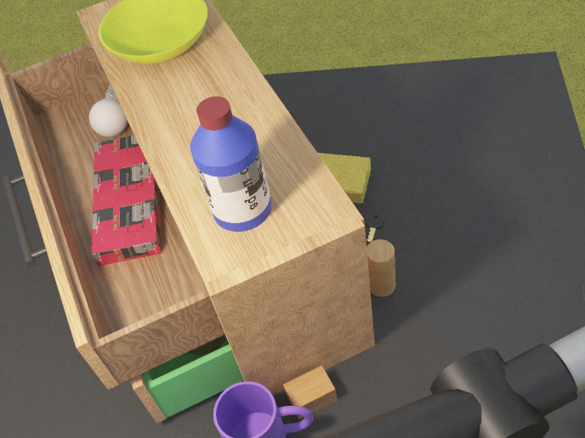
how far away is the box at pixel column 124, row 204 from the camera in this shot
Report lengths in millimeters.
897
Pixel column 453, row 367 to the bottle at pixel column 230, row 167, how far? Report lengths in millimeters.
265
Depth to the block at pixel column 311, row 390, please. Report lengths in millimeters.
852
